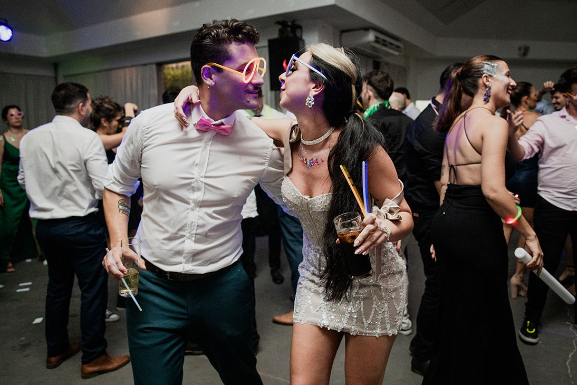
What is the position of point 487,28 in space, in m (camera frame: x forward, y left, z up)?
(10.53, -4.87, 4.02)

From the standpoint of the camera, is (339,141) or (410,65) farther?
(410,65)

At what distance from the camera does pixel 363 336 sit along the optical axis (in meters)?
1.63

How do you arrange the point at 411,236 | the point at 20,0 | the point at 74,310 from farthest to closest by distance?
the point at 20,0
the point at 411,236
the point at 74,310

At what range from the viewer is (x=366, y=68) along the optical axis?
902 cm

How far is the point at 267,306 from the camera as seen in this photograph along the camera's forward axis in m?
3.91

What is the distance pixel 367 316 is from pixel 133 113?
152 inches

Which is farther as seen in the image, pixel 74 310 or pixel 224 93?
pixel 74 310

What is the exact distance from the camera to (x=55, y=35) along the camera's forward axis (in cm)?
930

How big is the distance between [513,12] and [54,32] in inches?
407

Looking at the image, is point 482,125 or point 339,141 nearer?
point 339,141

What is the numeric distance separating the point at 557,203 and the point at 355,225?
2.56 metres

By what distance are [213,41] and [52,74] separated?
33.3 ft

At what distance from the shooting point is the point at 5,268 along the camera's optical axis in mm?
5269

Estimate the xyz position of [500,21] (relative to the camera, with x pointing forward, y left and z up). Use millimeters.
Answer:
(10347, -5109, 4117)

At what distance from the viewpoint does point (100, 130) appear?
4.13 metres

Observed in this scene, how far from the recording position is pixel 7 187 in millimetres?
5464

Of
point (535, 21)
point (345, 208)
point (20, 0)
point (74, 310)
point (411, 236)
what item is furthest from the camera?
point (535, 21)

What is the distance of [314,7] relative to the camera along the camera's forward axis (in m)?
6.26

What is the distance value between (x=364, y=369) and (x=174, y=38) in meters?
7.73

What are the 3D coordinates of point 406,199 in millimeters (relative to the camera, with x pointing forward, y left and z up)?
(3113, -846, -51)

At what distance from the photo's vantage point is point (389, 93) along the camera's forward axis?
3.59 metres

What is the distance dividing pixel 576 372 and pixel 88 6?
361 inches
